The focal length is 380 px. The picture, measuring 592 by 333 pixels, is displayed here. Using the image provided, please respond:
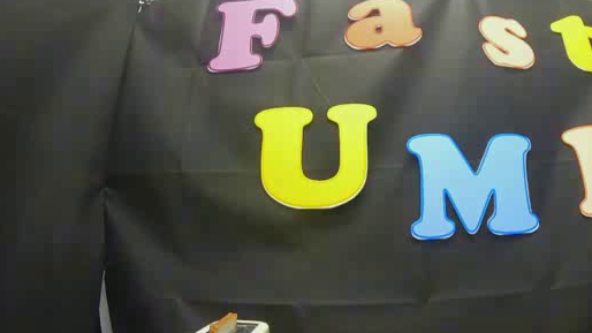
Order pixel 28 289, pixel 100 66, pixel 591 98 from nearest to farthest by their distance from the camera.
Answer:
pixel 28 289, pixel 591 98, pixel 100 66

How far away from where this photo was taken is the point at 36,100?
2.718ft

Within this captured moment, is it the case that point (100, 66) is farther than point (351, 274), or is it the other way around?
point (100, 66)

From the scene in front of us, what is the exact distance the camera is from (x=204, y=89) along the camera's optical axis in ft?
3.555

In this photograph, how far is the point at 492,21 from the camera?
3.302ft

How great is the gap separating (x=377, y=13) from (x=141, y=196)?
941 millimetres

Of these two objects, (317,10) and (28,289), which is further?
(317,10)

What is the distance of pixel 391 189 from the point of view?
897mm

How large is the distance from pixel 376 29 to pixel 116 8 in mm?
896

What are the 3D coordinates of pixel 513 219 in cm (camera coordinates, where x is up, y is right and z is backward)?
(-14.0, 53.8, -82.0)

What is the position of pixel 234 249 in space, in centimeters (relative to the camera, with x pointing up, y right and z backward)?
(-23.5, -15.9, -92.1)

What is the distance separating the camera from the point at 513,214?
823 mm

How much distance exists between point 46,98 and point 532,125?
4.363 feet

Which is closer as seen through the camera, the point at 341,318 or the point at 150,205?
the point at 341,318

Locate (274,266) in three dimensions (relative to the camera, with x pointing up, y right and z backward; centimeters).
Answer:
(-27.7, -5.6, -88.8)

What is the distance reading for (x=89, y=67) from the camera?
1.016 metres

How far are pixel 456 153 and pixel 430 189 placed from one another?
0.132 metres

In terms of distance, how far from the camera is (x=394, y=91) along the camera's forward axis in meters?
0.984

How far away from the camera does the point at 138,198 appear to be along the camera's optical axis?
1012mm

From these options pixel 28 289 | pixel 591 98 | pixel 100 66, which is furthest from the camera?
pixel 100 66

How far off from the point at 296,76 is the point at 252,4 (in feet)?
1.301

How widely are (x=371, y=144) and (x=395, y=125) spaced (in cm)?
9.0

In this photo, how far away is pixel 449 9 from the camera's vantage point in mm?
1038
